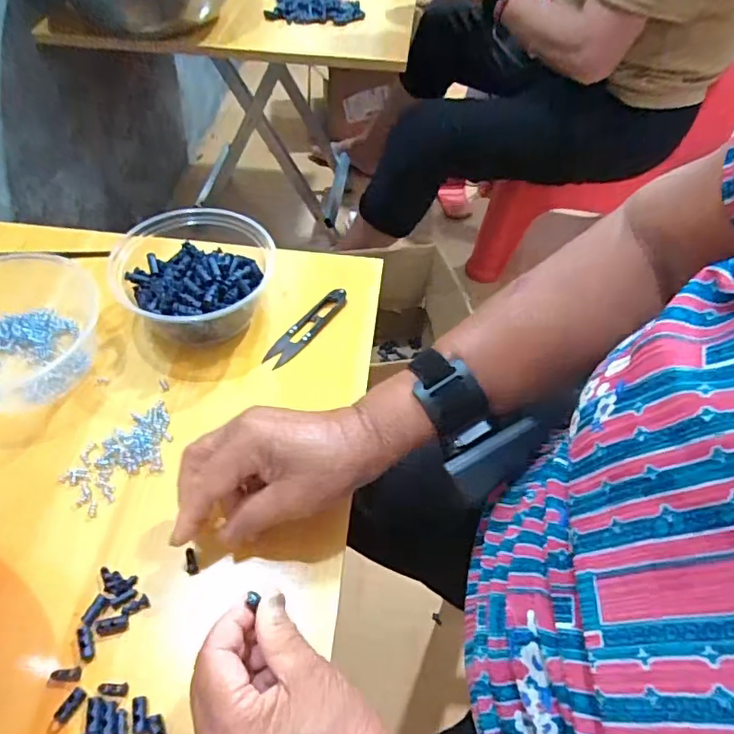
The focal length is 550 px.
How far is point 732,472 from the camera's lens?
0.185 m

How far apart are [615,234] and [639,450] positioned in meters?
0.160

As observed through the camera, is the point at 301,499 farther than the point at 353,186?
No

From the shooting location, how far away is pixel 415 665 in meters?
0.771

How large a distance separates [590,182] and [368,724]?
1017 mm

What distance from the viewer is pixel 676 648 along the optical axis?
0.189m

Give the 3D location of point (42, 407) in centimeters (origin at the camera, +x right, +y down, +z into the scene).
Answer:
(-25.6, 3.3, 41.1)

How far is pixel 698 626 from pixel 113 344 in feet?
1.445

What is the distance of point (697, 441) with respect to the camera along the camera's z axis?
195 millimetres

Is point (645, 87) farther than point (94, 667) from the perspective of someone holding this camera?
Yes

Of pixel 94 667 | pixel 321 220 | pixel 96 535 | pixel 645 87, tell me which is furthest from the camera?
pixel 321 220

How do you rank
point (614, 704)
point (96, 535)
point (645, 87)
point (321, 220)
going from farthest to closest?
point (321, 220) → point (645, 87) → point (96, 535) → point (614, 704)

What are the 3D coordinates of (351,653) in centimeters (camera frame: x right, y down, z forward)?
(-2.4, 41.9, 77.6)

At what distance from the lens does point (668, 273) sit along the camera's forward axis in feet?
1.038

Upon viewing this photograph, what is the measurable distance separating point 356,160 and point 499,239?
545mm

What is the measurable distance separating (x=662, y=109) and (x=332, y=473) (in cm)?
92.4

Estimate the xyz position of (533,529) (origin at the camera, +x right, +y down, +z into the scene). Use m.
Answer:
(0.088, 0.087, 0.294)

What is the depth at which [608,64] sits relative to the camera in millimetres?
871

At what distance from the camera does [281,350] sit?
0.464 metres

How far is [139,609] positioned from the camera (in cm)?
32.7

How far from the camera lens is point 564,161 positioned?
3.283ft

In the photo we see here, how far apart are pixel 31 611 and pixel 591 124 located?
1.015 m

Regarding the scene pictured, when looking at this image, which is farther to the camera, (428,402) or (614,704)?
(428,402)
